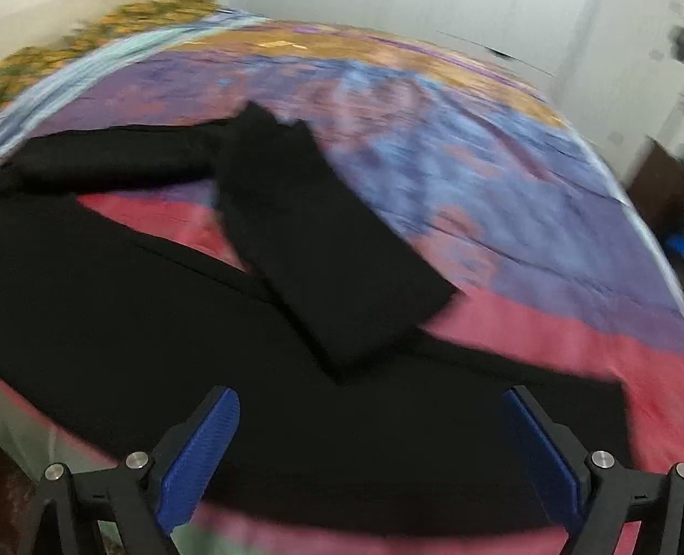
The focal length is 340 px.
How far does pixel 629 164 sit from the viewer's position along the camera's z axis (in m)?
1.78

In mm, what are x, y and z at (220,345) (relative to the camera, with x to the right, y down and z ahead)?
(-78, 43, 202)

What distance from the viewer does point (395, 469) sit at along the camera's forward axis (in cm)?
15.6

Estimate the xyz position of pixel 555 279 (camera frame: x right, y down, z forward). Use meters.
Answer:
(0.217, -0.001, 0.292)

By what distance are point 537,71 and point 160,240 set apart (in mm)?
2374

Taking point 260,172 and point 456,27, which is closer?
point 260,172

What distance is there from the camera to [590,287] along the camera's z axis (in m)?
0.29

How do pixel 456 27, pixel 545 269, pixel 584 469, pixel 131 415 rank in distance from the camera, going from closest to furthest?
pixel 584 469 < pixel 131 415 < pixel 545 269 < pixel 456 27

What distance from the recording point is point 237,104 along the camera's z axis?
19.52 inches

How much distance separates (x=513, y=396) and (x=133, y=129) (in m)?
0.57

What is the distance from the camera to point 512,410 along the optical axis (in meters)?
0.09

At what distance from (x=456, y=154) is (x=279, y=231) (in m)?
0.30

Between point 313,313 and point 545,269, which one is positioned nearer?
point 313,313

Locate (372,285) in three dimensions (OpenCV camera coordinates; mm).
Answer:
(23, 6, 248)

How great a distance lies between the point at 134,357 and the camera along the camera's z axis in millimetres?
184

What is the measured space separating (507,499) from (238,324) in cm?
20.3

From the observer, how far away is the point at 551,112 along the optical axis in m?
0.82

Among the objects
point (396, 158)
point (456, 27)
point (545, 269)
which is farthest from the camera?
point (456, 27)

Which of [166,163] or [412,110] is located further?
[412,110]

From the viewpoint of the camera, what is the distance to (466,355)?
0.22 m

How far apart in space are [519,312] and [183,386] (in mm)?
264

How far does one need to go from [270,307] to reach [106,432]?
5.54 inches

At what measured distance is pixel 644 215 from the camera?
1122mm
